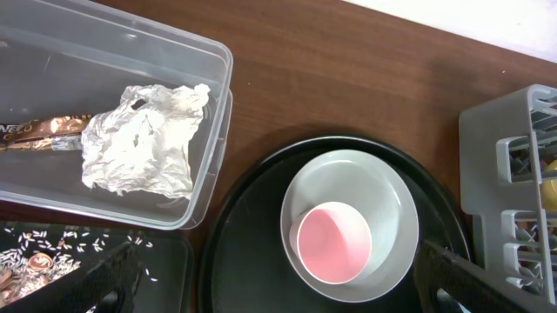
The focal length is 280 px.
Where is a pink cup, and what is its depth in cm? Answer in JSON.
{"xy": [329, 229], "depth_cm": 36.0}
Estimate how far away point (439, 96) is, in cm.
46.2
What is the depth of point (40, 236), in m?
0.29
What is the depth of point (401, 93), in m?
0.45
